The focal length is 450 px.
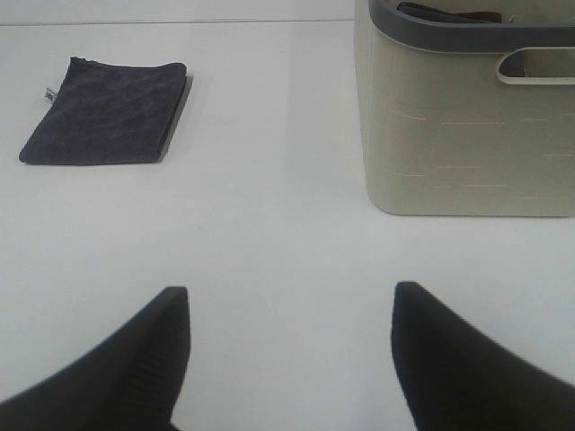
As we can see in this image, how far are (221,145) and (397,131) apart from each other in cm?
22.7

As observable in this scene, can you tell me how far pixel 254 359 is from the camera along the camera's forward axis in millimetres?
357

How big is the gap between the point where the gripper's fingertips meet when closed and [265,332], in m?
0.263

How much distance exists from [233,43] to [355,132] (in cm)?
25.4

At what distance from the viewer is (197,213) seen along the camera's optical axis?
45.5cm

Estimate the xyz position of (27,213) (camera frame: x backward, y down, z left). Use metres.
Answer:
(-0.461, 0.013, 0.265)

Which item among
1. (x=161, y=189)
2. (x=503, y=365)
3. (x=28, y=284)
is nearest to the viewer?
(x=503, y=365)

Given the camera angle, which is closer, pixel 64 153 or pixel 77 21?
pixel 64 153

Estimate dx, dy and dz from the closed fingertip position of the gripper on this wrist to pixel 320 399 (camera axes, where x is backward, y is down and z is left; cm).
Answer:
(-21.7, 11.7, -2.4)

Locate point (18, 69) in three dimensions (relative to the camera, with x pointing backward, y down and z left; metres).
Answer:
(-0.628, -0.181, 0.373)

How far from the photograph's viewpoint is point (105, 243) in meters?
0.434

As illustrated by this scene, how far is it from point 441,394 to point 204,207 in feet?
1.272

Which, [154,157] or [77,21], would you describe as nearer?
[154,157]

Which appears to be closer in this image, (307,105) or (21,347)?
(21,347)

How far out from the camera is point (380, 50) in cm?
32.9

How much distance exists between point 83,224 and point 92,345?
5.20 inches

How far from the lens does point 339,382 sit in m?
0.344

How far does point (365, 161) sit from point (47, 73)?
45.7cm

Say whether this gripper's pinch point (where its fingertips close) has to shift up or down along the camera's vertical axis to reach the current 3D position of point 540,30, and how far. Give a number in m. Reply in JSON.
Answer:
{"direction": "up", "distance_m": 0.136}

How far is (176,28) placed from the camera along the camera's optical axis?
689 mm

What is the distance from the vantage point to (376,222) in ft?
1.449

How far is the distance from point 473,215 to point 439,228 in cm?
3.6

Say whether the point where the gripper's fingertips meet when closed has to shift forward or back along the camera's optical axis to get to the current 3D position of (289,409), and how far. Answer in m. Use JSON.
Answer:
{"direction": "forward", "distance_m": 0.212}

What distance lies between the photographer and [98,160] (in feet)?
1.638

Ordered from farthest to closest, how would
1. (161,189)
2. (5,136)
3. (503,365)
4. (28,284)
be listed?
1. (5,136)
2. (161,189)
3. (28,284)
4. (503,365)

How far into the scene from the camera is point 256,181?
481 mm

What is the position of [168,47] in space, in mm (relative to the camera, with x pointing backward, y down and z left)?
(-655, -222, 173)
